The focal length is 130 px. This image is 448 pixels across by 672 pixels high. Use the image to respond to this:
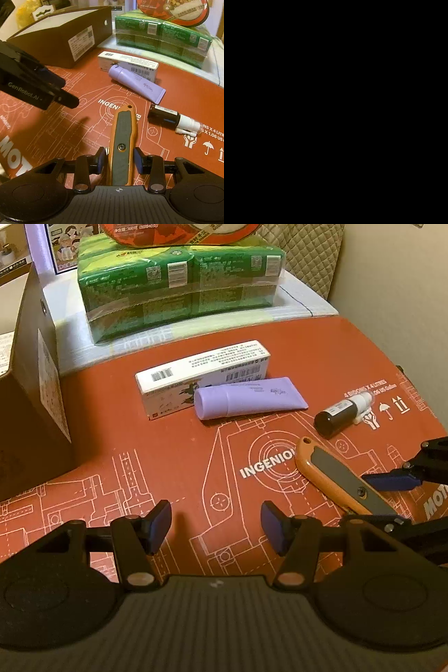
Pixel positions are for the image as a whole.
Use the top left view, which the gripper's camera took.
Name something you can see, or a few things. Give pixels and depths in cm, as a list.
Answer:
- orange utility knife [121,138]: 14.5 cm
- brown box [59,42]: 24.7 cm

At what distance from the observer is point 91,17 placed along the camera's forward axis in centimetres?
28.2

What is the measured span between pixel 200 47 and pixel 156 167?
1.014 ft

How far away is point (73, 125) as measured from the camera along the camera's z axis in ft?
0.661

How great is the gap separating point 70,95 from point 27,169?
0.449 ft

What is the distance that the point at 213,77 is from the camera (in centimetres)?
25.5

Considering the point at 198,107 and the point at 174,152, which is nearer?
the point at 174,152

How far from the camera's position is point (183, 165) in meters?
0.072

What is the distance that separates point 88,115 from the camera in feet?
0.694

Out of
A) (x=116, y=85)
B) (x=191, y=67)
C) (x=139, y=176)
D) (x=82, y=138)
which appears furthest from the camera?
(x=191, y=67)

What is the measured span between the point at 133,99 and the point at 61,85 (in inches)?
5.22

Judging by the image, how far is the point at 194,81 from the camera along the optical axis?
0.817ft

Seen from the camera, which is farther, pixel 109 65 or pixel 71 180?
pixel 109 65

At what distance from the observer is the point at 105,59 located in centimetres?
25.7

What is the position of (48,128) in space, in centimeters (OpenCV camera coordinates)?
(-11.0, 2.8, 20.1)

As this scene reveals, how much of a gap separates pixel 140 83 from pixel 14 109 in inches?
11.22

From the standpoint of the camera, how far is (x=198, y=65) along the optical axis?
27.2cm

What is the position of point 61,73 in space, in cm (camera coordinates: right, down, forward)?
(-12.8, -9.6, 29.7)
